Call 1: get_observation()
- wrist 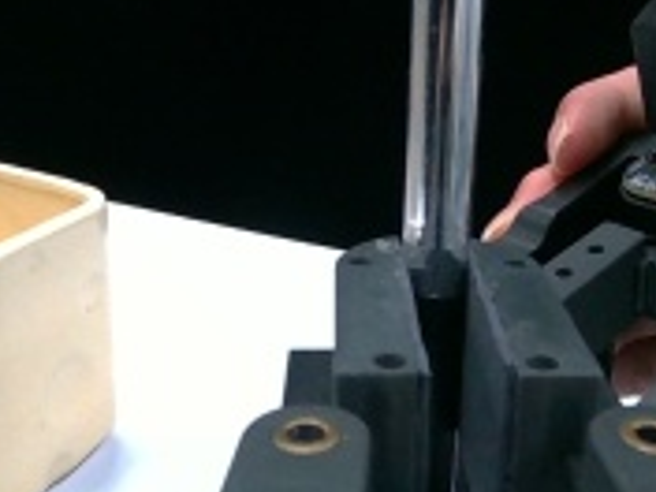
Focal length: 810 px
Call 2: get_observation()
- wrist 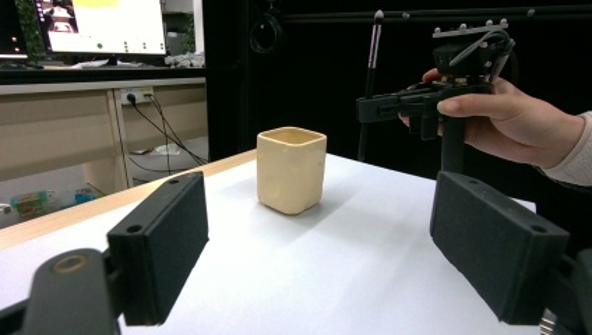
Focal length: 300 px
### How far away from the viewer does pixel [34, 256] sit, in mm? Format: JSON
{"value_mm": 336}

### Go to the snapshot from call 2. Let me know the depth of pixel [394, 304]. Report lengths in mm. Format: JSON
{"value_mm": 297}

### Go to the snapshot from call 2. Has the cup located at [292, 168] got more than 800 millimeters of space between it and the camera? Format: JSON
{"value": false}

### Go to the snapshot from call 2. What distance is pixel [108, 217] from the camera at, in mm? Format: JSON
{"value_mm": 421}

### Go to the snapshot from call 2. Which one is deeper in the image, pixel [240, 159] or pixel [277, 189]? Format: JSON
{"value": "pixel [240, 159]"}

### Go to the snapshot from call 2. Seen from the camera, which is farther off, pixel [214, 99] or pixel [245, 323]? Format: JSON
{"value": "pixel [214, 99]"}

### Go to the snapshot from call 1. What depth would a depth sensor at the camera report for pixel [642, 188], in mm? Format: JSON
{"value_mm": 162}

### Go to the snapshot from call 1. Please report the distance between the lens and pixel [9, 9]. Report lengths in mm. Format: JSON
{"value_mm": 1256}

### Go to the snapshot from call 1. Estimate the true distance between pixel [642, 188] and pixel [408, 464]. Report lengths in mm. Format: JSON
{"value_mm": 109}

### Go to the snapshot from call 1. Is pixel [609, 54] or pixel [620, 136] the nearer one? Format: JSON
{"value": "pixel [620, 136]"}

